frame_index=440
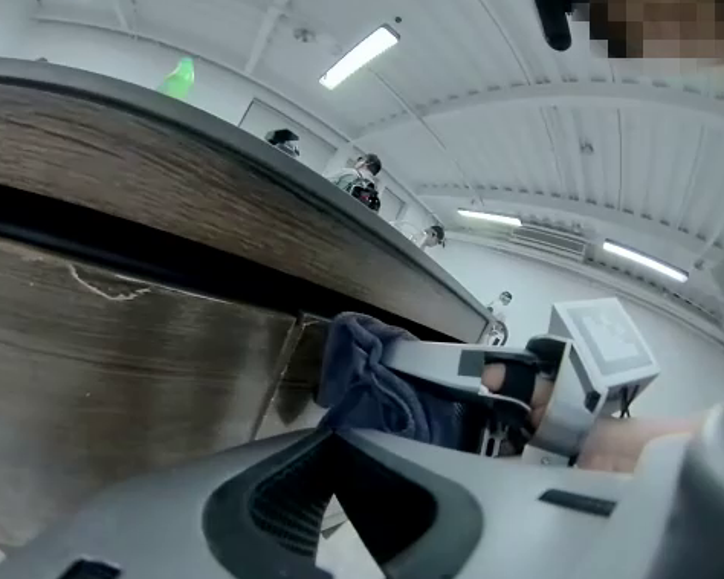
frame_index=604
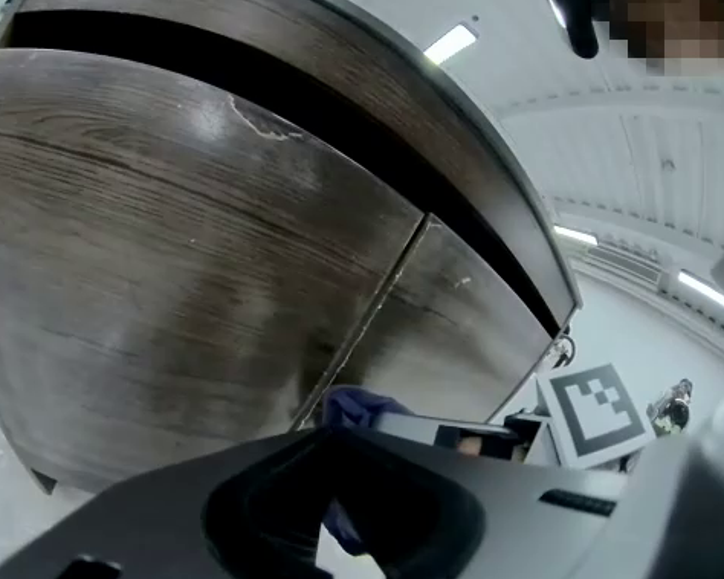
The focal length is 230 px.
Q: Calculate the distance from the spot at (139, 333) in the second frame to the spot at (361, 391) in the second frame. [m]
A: 0.18
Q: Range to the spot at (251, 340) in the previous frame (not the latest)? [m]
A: 0.15
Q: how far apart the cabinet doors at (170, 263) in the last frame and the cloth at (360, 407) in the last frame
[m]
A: 0.17
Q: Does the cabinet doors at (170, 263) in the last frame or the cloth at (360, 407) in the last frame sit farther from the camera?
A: cloth
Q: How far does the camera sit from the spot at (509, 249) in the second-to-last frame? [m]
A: 4.42
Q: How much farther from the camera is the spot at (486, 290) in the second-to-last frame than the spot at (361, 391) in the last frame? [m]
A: 4.41
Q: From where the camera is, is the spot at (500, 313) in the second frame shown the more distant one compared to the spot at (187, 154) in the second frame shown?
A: Yes
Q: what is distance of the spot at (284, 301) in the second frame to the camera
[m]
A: 0.16
